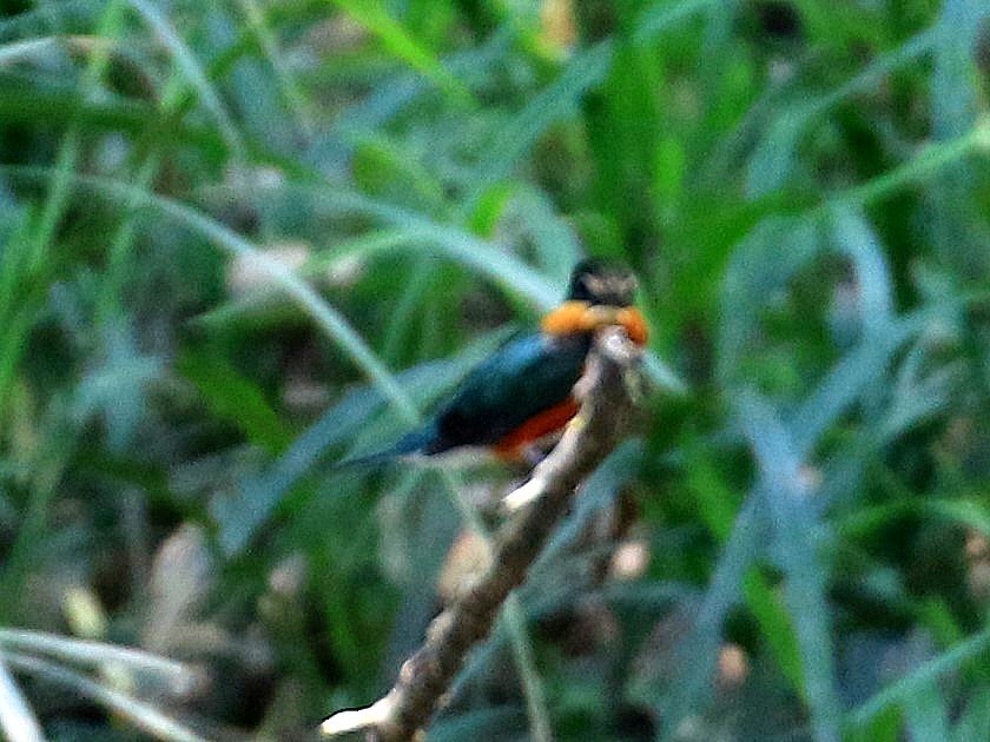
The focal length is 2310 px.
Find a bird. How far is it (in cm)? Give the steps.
Pixel: (528, 375)
Edge pixels: (340, 464), (634, 285)
Size in pixels = sqrt((634 - 340)^2 + (464 - 285)^2) = 344 px
Real size ≈ 9.5 cm
Depth = focal length * real size / size in pixels = 2310 * 9.5 / 344 = 63.8 cm
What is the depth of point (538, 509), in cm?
48.2
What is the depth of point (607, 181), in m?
0.804
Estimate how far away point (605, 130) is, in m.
0.807
